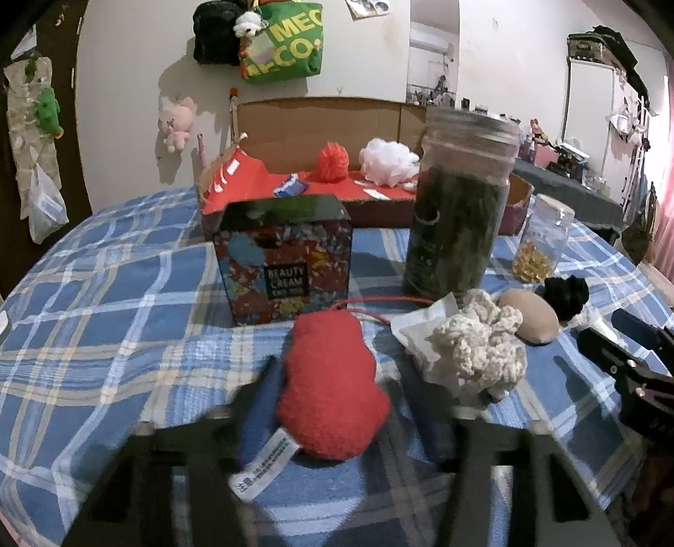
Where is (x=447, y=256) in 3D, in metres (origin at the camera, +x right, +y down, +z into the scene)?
(0.065, -0.011, 0.150)

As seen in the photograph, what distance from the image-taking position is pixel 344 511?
0.236 ft

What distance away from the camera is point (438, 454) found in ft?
0.191

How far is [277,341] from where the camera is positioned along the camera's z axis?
13.8 centimetres

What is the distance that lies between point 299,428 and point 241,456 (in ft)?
0.095

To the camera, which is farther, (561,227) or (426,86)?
(426,86)

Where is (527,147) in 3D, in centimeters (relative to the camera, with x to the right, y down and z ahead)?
(102.1, -70.7, 107.7)

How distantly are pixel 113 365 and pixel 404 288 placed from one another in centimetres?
20.3

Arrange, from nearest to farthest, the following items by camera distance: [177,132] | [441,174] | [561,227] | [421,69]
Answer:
[441,174] → [561,227] → [177,132] → [421,69]

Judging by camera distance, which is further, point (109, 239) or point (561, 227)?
point (109, 239)

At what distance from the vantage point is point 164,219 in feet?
0.961

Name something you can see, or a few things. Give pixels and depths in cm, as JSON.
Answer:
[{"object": "cream crochet scrunchie", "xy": [481, 343], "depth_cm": 10.5}, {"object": "red plush toy", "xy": [330, 382], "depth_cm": 9.3}]

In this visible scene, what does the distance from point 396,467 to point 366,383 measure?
4.1 centimetres

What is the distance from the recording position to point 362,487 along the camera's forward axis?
0.081 metres

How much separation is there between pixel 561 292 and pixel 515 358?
0.119 meters

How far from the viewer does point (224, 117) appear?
3.343ft

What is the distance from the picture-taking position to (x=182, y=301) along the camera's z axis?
16.9 cm

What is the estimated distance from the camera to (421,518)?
0.221 ft
